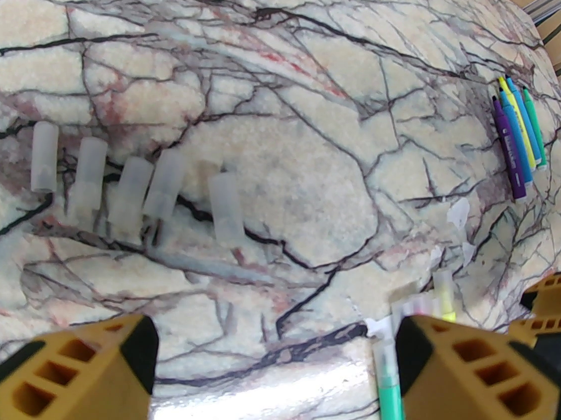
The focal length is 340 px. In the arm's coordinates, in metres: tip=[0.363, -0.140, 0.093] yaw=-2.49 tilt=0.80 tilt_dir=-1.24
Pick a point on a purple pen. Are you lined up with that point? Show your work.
Purple pen: at (502, 124)
Where the gripper would land if lowered straight down: (210, 296)
Offset right in the picture ~ 0.300 m
Offset up in the picture ~ 0.147 m
Picture right, in the arm's axes = (cos(yaw), sin(yaw)) = (cos(-2.49), sin(-2.49)) = (-0.795, -0.606)
Picture up, in the arm's axes = (-sin(yaw), cos(yaw)) = (0.606, -0.795)
Move = offset right * picture right + offset up * picture up = 0.300 * (-0.795, -0.606) + 0.147 * (0.606, -0.795) = (-0.149, -0.299) m
Goal = tip + move = (0.363, -0.140) + (-0.149, -0.299) = (0.214, -0.439) m
Length of the move = sqrt((-0.149)**2 + (-0.299)**2) = 0.334 m
Lined up (within 0.02 m)? 0.334 >= 0.02, so no
